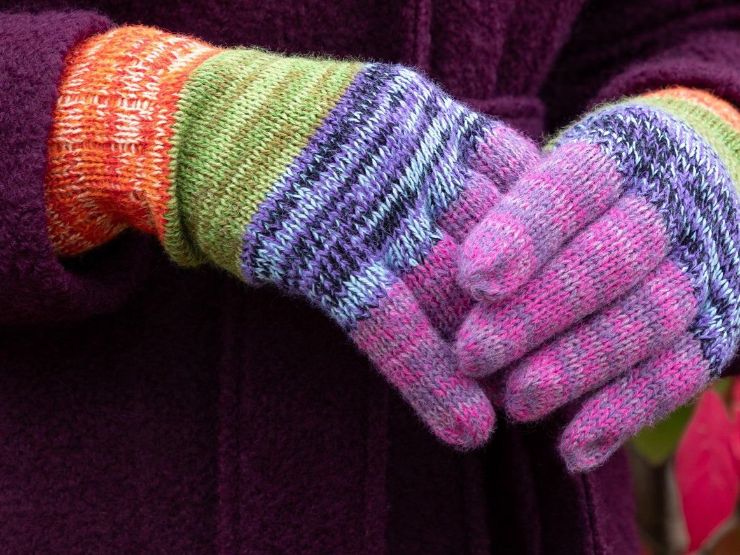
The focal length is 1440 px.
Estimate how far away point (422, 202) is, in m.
0.48
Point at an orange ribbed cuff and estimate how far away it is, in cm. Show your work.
Location: (116, 135)
Edge pixels: (77, 253), (149, 28)
Size in pixels = √((149 - 77)² + (253 - 28)²) = 236 px
True size ≈ 8.0 cm
Distance from the camera = focal length · true size / size in pixels = 1440 · 8.0 / 236 = 48.8 cm
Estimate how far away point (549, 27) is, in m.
0.61
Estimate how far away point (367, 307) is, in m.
0.47
